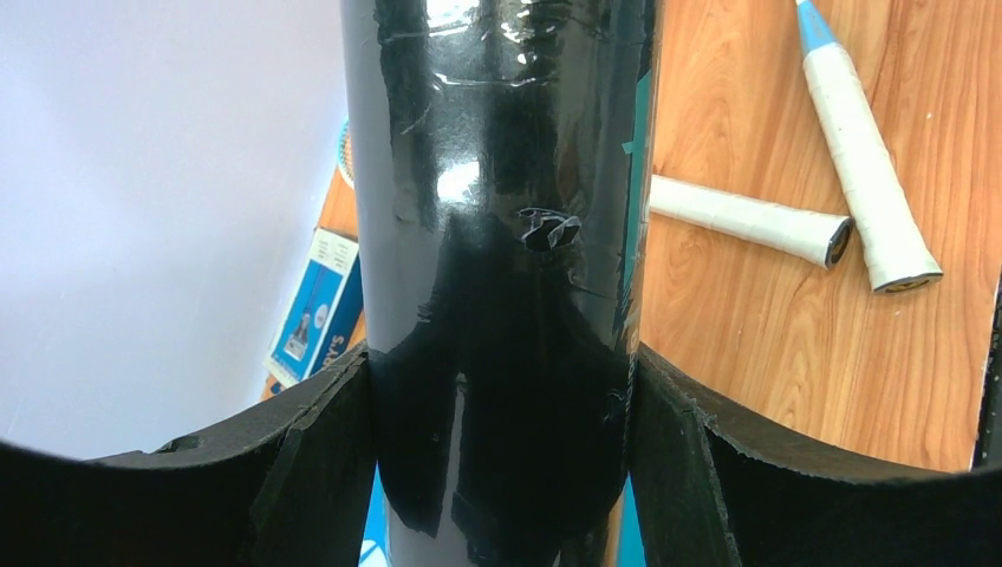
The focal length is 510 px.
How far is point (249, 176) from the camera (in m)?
0.67
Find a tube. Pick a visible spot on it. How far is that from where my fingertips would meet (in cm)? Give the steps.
Where the fingertips would meet: at (505, 348), depth: about 14.9 cm
Tube: at (502, 88), depth: about 8.1 cm
Ahead = object depth - fingertip depth = 8.1 - 14.9 = -6.8 cm
Right of the fingertips: about 0.0 cm
Down from the fingertips: about -4.9 cm
Straight-line distance = sqrt(ahead^2 + right^2 + down^2) = sqrt((-6.8)^2 + 0.0^2 + (-4.9)^2) = 8.4 cm
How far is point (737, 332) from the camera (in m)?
0.33
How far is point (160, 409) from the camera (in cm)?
62.8
